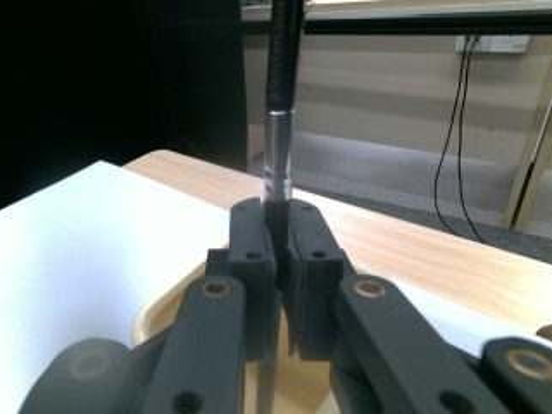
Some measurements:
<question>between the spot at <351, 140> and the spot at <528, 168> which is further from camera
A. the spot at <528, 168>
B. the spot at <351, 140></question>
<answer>B</answer>
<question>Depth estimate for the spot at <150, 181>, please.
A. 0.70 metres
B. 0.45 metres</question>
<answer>B</answer>
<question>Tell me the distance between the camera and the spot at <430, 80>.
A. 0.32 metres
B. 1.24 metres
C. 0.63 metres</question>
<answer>B</answer>
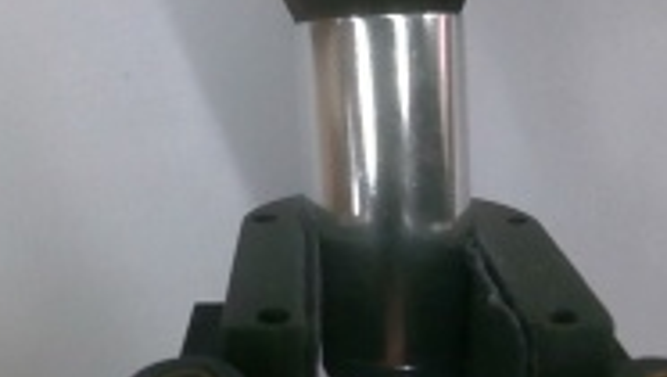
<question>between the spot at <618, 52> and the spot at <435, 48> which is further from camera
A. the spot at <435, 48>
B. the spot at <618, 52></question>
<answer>B</answer>
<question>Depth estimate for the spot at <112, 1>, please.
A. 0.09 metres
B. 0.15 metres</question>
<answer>B</answer>
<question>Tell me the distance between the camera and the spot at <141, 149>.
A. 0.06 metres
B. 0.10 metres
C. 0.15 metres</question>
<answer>C</answer>
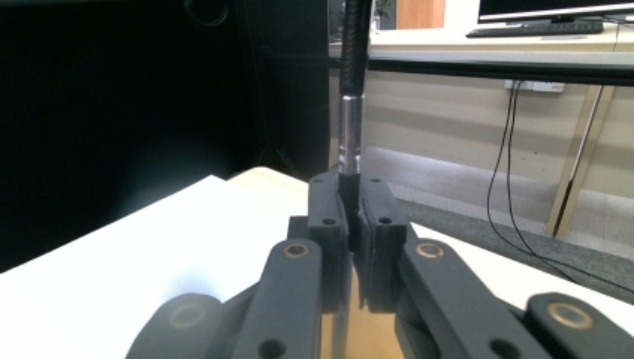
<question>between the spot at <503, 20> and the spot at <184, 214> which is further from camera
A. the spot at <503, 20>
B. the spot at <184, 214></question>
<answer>A</answer>
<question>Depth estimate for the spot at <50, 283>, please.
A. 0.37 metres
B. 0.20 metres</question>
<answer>A</answer>
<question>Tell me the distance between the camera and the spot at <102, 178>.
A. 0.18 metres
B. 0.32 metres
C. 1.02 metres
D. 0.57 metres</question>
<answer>C</answer>
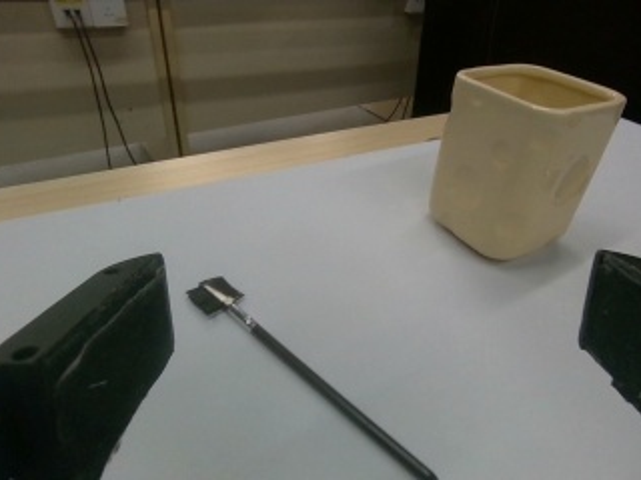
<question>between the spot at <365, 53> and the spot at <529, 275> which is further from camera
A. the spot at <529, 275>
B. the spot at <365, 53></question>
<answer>B</answer>
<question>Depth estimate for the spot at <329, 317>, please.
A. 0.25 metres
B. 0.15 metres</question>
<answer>A</answer>
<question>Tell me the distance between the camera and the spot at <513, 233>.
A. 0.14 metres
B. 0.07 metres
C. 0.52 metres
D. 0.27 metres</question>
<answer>D</answer>
